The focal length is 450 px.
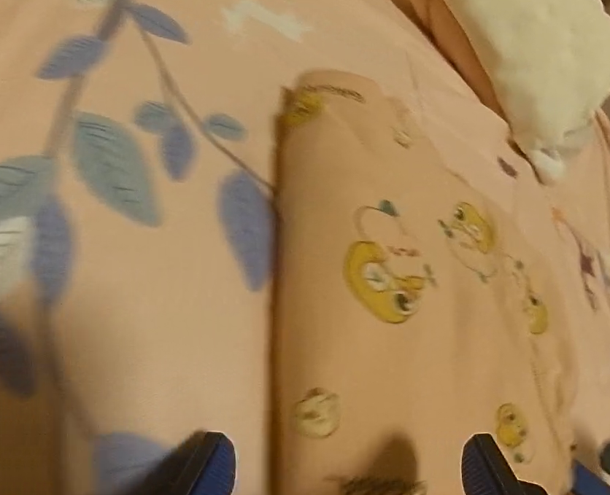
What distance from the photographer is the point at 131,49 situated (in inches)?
6.14

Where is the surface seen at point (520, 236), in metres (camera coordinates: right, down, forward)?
(0.134, -0.011, 0.259)

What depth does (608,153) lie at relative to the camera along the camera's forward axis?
2.279ft

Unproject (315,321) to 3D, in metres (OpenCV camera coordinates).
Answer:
(0.003, 0.022, 0.132)

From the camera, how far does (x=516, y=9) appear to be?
35.4 centimetres

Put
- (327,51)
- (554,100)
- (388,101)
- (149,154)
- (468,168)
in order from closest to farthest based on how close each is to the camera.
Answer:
(149,154) < (388,101) < (327,51) < (468,168) < (554,100)

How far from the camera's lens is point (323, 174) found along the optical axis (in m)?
0.159

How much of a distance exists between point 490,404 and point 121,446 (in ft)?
0.450

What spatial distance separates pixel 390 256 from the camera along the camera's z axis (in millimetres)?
156

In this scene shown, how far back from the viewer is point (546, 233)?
0.380 meters

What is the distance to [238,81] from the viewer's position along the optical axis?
7.42 inches

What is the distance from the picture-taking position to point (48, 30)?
0.135 m

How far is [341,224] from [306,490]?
0.276ft

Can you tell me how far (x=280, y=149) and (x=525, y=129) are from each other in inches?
12.91

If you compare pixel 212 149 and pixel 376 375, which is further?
pixel 212 149

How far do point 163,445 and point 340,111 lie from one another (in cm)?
14.0

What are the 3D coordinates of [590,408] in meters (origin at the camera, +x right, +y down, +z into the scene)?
(0.242, 0.129, 0.307)

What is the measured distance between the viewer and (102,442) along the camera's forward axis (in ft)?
0.306

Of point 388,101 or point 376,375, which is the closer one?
point 376,375

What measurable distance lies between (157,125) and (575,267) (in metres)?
0.430

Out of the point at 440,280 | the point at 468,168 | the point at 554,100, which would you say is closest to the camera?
the point at 440,280

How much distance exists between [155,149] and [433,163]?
5.42 inches

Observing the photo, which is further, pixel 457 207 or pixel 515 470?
pixel 457 207
